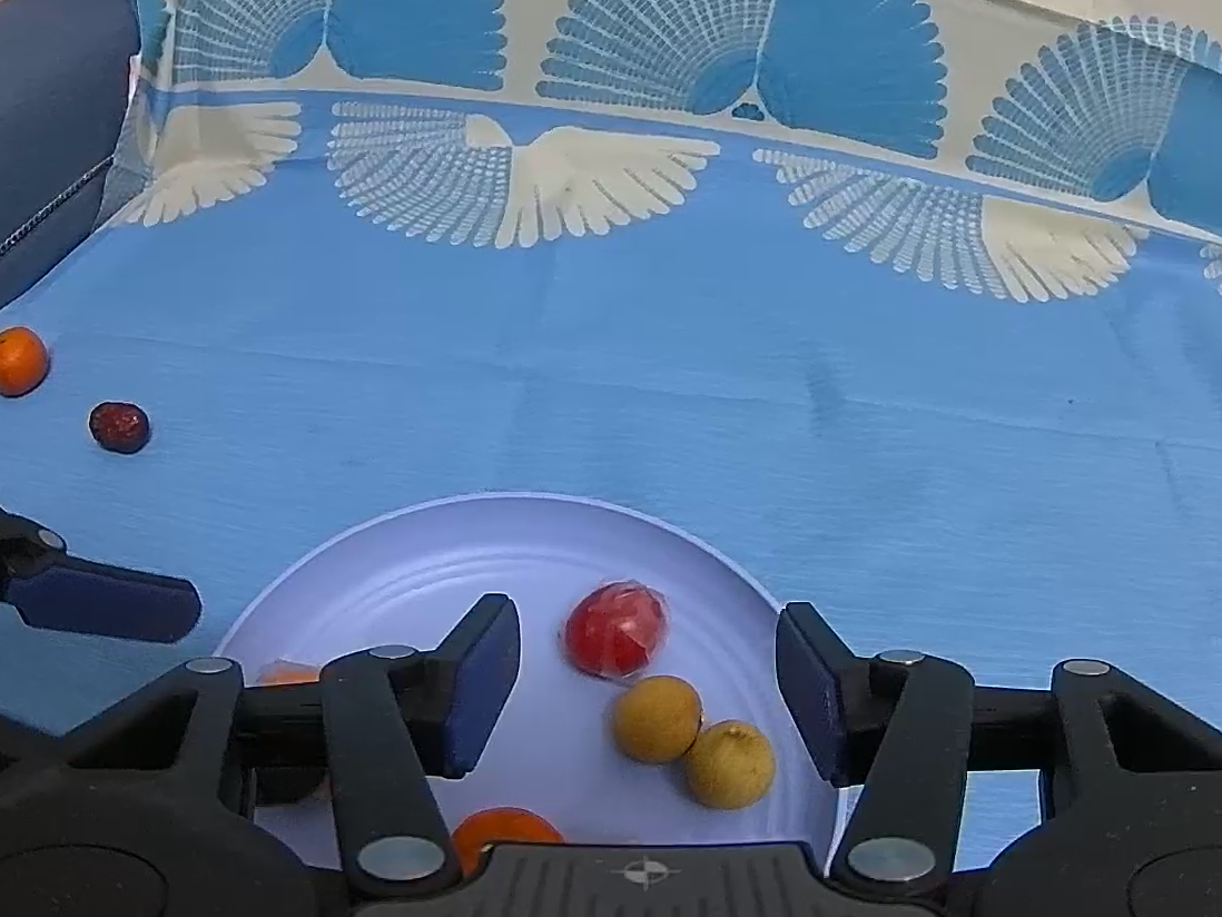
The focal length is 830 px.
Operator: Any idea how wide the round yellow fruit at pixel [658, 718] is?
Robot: Somewhere near 2.7 cm.
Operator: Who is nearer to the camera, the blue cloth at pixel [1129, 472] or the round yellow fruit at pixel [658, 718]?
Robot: The closer one is the round yellow fruit.
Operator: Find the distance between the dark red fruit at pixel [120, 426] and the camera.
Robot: I'd say 32.8 cm.
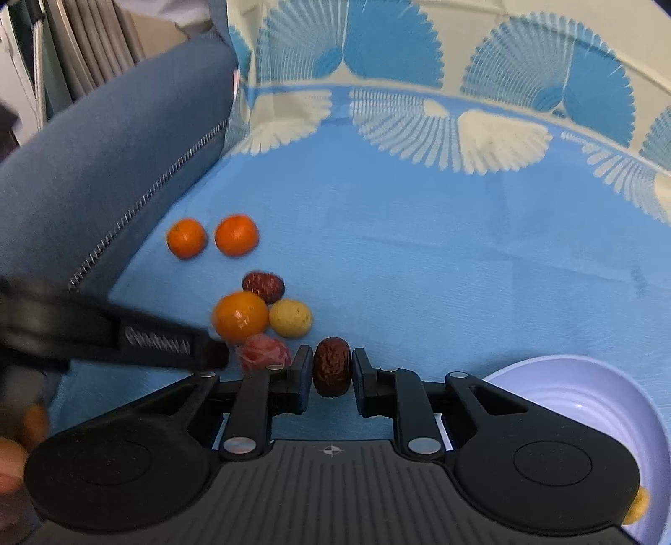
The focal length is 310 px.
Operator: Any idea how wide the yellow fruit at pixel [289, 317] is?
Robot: Somewhere near 2.8 cm.
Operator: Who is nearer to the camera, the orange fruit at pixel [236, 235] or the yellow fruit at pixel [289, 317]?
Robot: The closer one is the yellow fruit.
